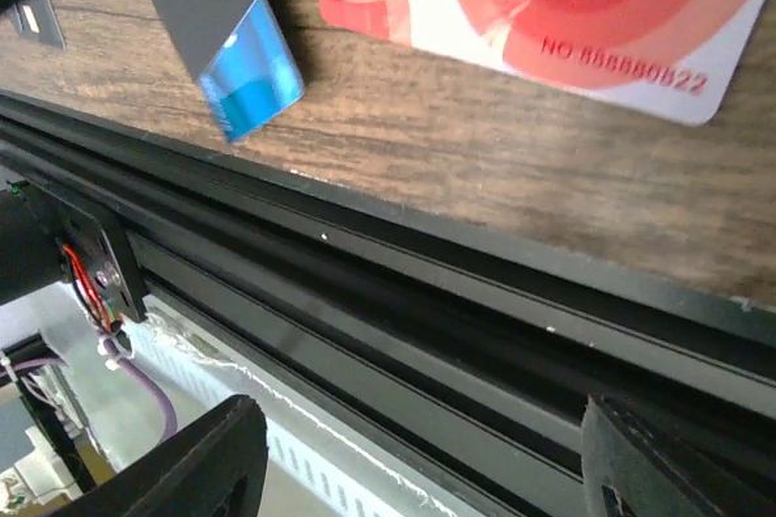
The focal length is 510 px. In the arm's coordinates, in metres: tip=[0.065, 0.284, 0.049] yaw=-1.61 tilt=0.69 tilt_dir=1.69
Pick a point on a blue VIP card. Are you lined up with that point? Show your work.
Blue VIP card: pixel (251, 80)
Spot straight below the gripper: (564, 288)
Error right in the picture ≈ -0.079 m
Error up in the picture ≈ 0.048 m
Picture right, in the arm's axes = (cos(yaw), sin(yaw)) = (cos(-1.61), sin(-1.61)) = (-0.039, -0.999)
Picture up, in the arm's axes = (-sin(yaw), cos(yaw)) = (0.999, -0.039)
Move = error right × picture right + error up × picture up = -0.079 × (-0.039, -0.999) + 0.048 × (0.999, -0.039) = (0.051, 0.077) m
Goal = tip + move = (0.065, 0.284) + (0.051, 0.077) = (0.116, 0.361) m
Length of the move = √(0.051² + 0.077²) = 0.092 m
Lined up (within 0.02 m)? 0.092 ≥ 0.02, so no
